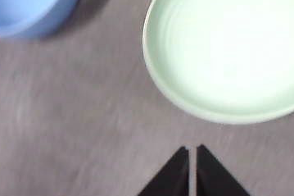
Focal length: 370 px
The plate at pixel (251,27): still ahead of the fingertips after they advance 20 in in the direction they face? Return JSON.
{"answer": false}
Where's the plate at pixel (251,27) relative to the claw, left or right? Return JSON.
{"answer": "right"}
